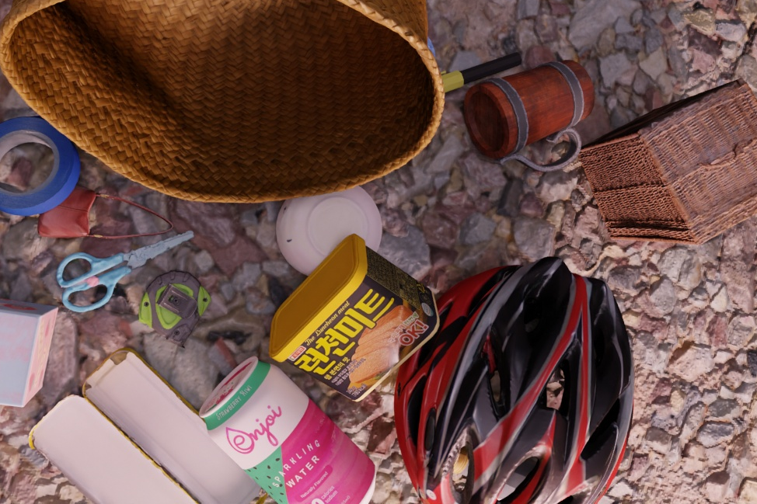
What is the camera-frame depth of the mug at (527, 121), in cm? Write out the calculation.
Edge pixels: (463, 110), (591, 110)
Physical span across the view ≈ 13.4 cm
Span in pixels = 591 - 463 = 128 px
Focal length ≈ 710 px
Distance from the camera = focal length × physical span / span in pixels = 710 × 13.4 / 128 = 74.3 cm
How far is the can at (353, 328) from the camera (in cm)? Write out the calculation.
Edge pixels: (404, 271), (305, 372)
Physical span across the view ≈ 13.2 cm
Span in pixels = √((404 - 305)² + (372 - 271)²) = 141 px
Distance from the camera = focal length × physical span / span in pixels = 710 × 13.2 / 141 = 66.5 cm
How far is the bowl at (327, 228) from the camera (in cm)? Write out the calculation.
Edge pixels: (277, 245), (378, 209)
Physical span across the view ≈ 10.5 cm
Span in pixels = √((378 - 277)² + (245 - 209)²) = 107 px
Distance from the camera = focal length × physical span / span in pixels = 710 × 10.5 / 107 = 69.7 cm
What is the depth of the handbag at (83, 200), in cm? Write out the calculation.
Edge pixels: (38, 221), (173, 223)
Physical span across the view ≈ 12.7 cm
Span in pixels = √((173 - 38)² + (223 - 221)²) = 135 px
Distance from the camera = focal length × physical span / span in pixels = 710 × 12.7 / 135 = 66.8 cm
